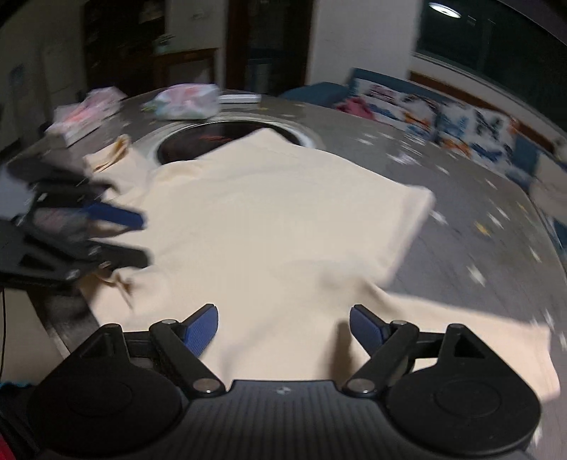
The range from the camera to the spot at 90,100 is 475mm.
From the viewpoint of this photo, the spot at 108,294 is 165mm away.
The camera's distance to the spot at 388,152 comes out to 417mm.
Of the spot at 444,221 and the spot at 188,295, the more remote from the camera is the spot at 444,221.
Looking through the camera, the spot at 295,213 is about 253mm away.
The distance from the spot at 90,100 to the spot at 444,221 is 814mm.
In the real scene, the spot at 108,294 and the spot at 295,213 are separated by 182mm, point to point.
